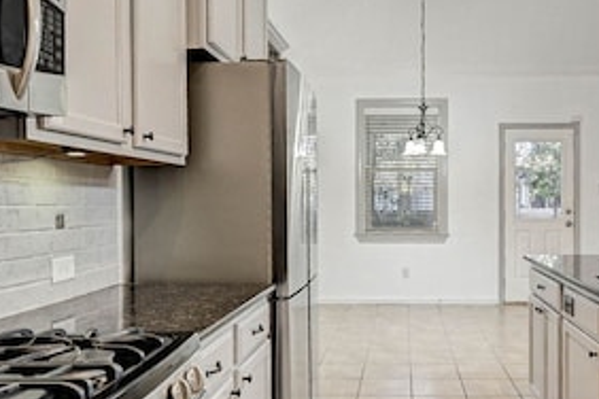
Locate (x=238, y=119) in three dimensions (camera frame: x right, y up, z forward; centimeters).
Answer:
(-22, 31, 260)

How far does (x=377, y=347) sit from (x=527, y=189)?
315 cm

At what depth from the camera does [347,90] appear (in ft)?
24.7

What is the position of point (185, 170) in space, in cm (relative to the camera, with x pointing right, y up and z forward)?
(-43, 11, 263)

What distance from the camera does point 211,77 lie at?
8.71 feet

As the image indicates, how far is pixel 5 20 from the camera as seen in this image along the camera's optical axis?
1379mm

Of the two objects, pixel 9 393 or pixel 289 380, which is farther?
pixel 289 380

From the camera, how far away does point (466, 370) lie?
4.37m

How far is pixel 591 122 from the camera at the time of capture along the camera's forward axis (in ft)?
22.9

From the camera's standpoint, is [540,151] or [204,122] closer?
[204,122]

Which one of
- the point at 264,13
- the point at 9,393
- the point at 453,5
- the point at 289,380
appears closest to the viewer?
the point at 9,393

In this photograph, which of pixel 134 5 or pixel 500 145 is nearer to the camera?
pixel 134 5

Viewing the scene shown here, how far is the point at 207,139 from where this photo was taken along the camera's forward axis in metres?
2.62

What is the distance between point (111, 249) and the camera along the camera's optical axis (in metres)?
2.58

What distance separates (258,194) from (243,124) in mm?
287

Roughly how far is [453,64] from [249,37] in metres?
4.33

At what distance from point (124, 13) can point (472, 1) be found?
4.68m

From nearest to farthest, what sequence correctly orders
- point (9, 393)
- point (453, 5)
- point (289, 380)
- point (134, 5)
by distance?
point (9, 393)
point (134, 5)
point (289, 380)
point (453, 5)

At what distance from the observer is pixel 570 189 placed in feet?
23.1

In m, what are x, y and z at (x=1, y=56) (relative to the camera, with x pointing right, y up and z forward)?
(-0.57, 0.28, 1.37)

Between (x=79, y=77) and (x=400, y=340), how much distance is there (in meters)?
4.19

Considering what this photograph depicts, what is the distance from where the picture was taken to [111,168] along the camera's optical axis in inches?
103

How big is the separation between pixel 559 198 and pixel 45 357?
6.80 metres
